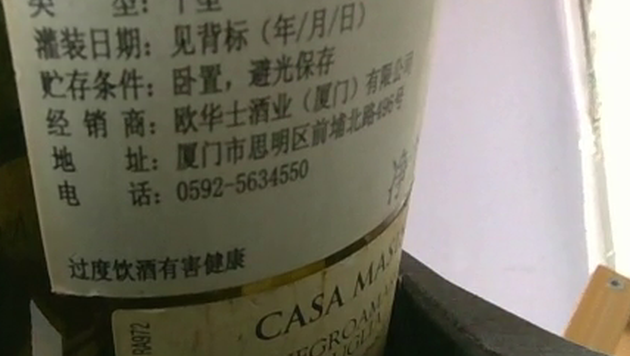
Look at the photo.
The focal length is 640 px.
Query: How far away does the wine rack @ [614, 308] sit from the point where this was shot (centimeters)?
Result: 31.2
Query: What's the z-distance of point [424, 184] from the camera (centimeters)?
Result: 59.3
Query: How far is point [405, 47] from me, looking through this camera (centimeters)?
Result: 7.3
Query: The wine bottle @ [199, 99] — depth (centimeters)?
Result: 6.0
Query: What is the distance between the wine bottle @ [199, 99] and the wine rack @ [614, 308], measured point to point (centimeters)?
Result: 29.7
